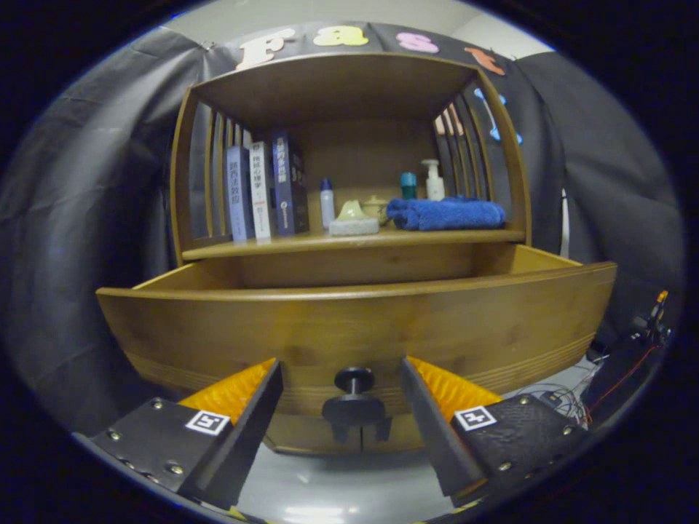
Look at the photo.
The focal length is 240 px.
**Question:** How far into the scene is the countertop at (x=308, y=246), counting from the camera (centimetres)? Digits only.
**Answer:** 30.6

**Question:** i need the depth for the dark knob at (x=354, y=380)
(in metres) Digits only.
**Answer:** 0.136

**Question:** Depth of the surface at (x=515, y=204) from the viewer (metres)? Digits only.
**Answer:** 0.309

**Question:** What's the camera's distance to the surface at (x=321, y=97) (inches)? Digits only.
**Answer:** 16.8

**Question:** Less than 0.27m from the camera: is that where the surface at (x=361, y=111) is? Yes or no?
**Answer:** no

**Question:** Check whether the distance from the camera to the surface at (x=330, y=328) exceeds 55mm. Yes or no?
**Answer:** yes

